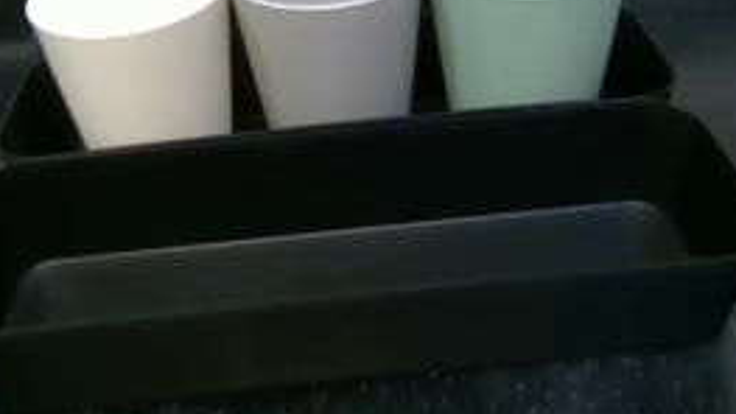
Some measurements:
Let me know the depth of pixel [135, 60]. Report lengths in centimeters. about 31.8 centimeters
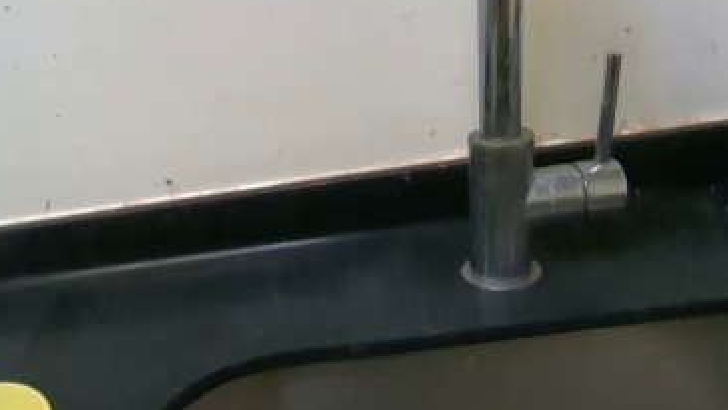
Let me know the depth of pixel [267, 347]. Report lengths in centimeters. about 39.2 centimeters
